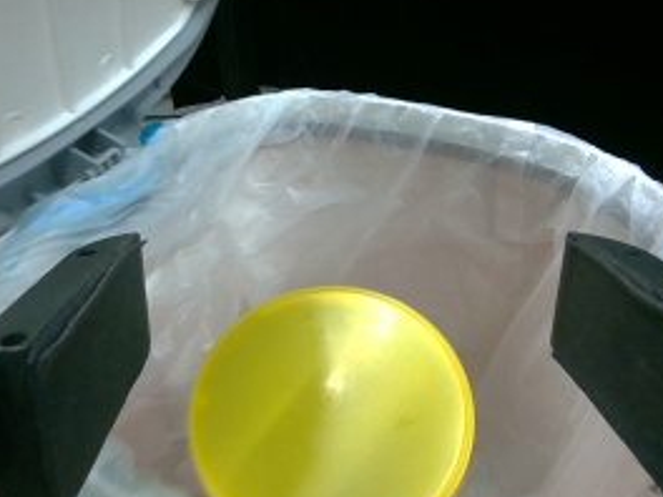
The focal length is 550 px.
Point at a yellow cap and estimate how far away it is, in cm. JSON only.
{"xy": [332, 405], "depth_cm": 13.9}
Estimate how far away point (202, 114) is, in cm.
23.8
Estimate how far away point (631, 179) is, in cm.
19.8
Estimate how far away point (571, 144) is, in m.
0.214
